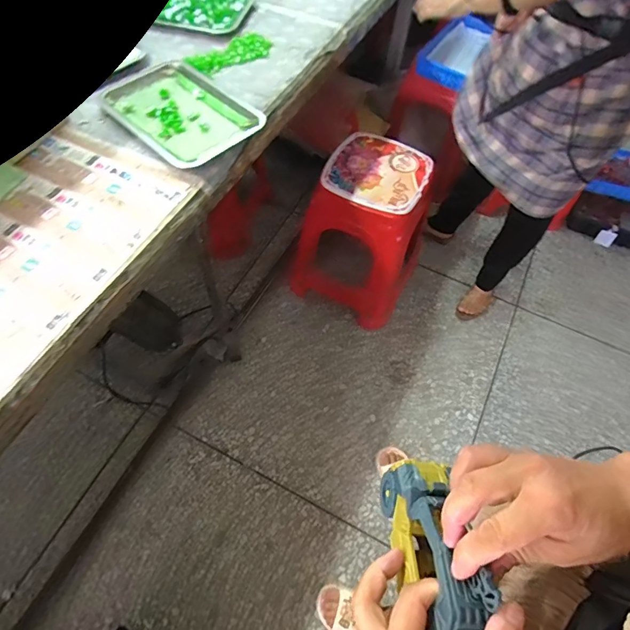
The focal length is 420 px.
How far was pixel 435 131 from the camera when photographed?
1.33 m

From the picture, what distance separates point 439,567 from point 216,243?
122.7 centimetres

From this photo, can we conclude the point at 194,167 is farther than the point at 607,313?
No

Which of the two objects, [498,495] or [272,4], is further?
[272,4]

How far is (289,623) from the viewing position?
39.97 inches

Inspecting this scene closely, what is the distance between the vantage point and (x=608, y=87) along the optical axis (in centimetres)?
72.7

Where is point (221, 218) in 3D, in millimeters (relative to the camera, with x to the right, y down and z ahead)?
(-307, -318, 1376)

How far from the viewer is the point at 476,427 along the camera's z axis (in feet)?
4.16

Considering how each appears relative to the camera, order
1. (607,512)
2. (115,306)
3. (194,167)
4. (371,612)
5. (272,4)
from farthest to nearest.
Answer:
1. (272,4)
2. (194,167)
3. (115,306)
4. (371,612)
5. (607,512)

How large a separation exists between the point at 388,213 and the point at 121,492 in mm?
1008

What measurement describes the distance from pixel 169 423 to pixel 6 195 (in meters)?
0.74

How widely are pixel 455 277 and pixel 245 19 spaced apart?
3.240 ft

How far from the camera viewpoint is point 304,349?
4.476 feet

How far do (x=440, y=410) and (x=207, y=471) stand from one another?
27.88 inches

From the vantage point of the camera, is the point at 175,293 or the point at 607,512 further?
the point at 175,293

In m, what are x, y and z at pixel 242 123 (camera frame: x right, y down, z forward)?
(-0.138, -0.363, 0.796)

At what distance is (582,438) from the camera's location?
124.3 centimetres

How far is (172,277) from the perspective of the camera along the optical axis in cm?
145.7

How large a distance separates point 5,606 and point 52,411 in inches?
18.53

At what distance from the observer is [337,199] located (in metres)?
1.06

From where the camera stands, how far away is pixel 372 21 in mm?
1011

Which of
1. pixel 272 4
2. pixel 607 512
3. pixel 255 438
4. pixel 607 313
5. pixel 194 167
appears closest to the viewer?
pixel 607 512

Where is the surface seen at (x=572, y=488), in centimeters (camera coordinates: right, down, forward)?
(16.2, 10.9, 26.4)
